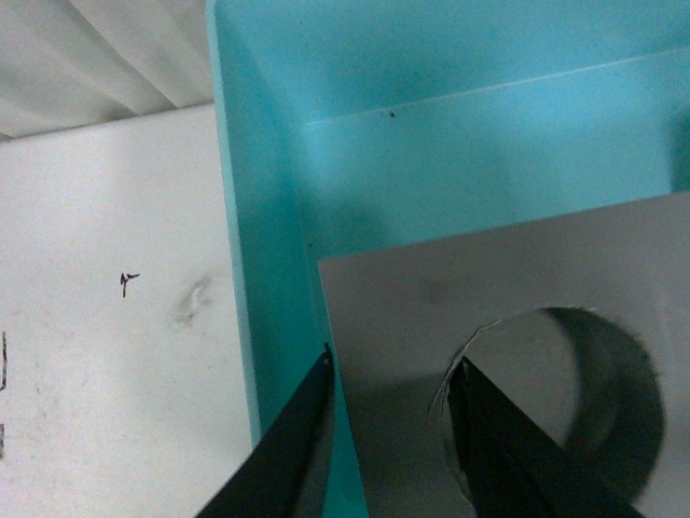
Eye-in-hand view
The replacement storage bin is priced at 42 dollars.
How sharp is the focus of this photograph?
Somewhat soft and slightly blurry
Estimate the distance from the camera to the spot at pixel (266, 399).
137 millimetres or so.
Tell me the distance from the viewpoint to the spot at pixel (36, 336).
It's roughly 256 millimetres from the lens.
camera distance: the spot at pixel (160, 117) less than the spot at pixel (301, 236)? (Y/N)
N.
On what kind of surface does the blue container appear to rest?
A white, marked surface
Which sits further from the lens, the spot at pixel (129, 135) or the box wall seen at (253, 271)?
The spot at pixel (129, 135).
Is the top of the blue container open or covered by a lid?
The top of the blue container is open.
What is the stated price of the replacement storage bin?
42 dollars
